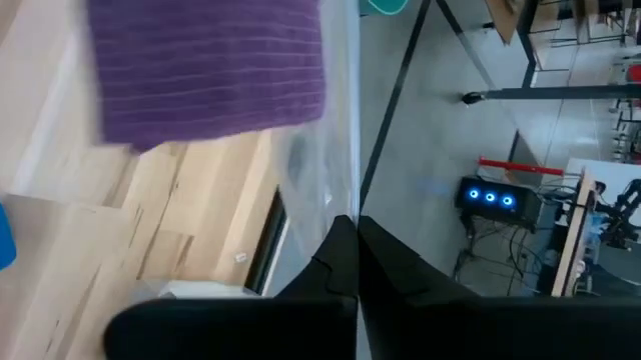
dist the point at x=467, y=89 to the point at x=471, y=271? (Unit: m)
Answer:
Best guess: 1.680 m.
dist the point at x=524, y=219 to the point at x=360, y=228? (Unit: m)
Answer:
Best guess: 2.795 m.
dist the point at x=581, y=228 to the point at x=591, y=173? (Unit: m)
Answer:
Best guess: 0.420 m.
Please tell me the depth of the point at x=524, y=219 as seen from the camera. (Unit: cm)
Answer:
I'd say 241.4 cm.
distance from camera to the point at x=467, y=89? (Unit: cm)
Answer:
It's roughly 243.5 cm from the lens.
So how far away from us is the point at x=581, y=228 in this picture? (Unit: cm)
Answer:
237.7 cm from the camera.
